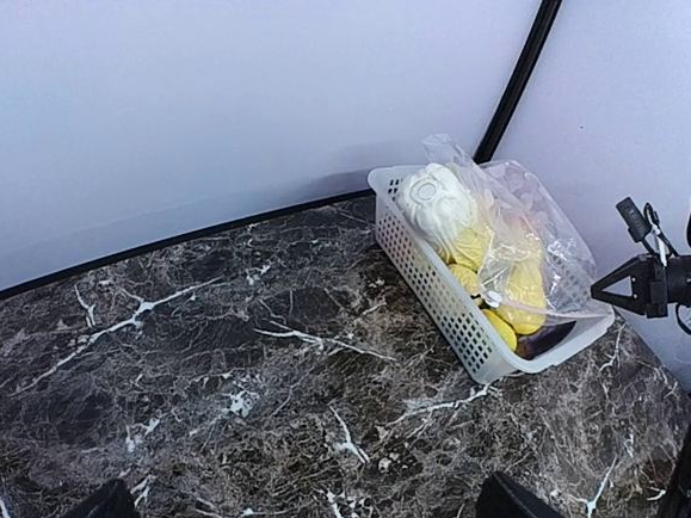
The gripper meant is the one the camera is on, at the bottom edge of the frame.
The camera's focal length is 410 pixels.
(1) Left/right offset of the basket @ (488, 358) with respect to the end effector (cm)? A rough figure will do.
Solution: 21 cm to the right.
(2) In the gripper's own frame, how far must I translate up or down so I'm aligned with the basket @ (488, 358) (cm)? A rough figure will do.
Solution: 15 cm down.
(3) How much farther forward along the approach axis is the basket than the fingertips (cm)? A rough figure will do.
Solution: 29 cm.
